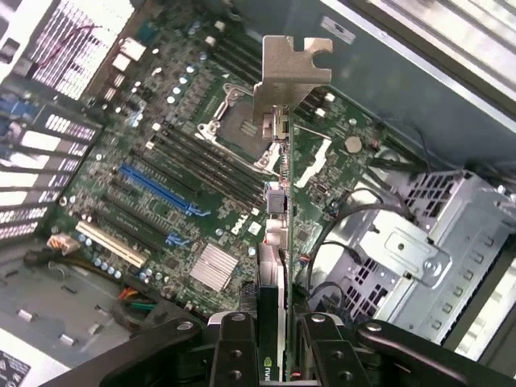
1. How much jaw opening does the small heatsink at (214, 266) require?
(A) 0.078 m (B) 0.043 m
B
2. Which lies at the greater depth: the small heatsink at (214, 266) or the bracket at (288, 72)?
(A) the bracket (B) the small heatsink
B
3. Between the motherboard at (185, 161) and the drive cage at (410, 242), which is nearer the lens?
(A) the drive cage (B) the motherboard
A
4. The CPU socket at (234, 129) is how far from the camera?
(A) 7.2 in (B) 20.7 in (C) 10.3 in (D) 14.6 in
D
